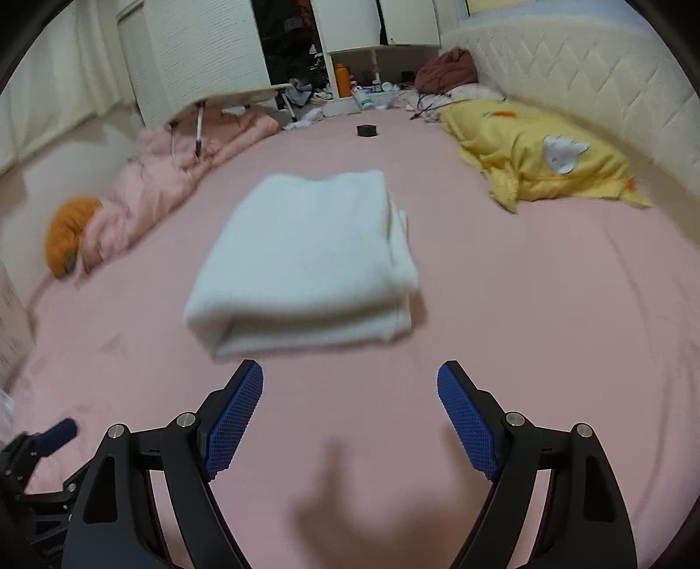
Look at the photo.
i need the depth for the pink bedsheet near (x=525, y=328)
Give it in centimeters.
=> 21.1 cm
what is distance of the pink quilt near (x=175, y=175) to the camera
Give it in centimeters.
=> 64.3 cm
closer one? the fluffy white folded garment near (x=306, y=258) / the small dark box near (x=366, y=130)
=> The fluffy white folded garment
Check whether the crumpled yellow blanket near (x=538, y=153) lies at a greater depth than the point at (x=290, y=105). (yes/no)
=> No
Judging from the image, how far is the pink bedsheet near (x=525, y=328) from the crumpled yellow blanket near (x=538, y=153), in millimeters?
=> 310 mm
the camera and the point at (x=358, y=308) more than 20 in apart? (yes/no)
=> No
